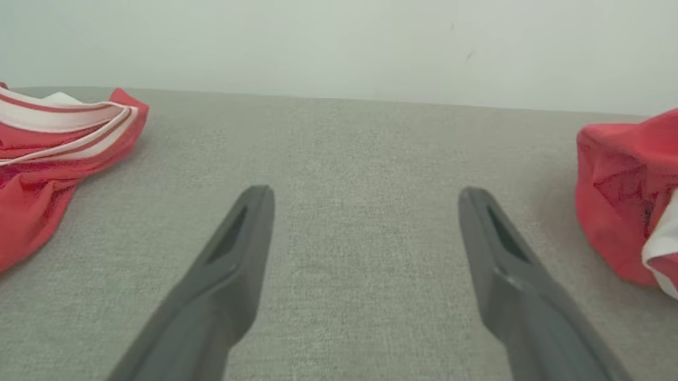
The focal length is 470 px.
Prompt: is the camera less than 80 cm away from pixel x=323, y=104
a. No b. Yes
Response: b.

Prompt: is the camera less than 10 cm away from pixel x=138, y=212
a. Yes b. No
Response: b.

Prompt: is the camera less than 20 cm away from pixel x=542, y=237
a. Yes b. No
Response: b.

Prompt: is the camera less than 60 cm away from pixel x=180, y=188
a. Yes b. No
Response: a.

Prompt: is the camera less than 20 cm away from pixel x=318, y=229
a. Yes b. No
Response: b.

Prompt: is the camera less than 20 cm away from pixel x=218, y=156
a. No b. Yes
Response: a.

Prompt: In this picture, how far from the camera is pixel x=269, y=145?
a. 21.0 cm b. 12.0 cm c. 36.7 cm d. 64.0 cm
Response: c.

